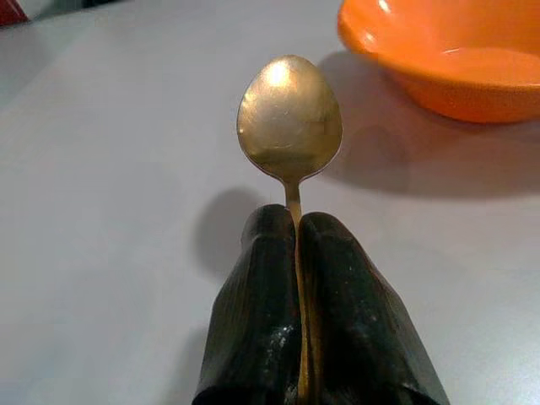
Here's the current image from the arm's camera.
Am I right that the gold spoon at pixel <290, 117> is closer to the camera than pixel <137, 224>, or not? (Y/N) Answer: Y
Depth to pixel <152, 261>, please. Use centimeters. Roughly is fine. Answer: 16cm
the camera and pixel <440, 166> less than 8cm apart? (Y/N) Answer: N
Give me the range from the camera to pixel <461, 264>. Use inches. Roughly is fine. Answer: 5in
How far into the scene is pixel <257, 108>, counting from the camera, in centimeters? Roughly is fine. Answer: 13cm
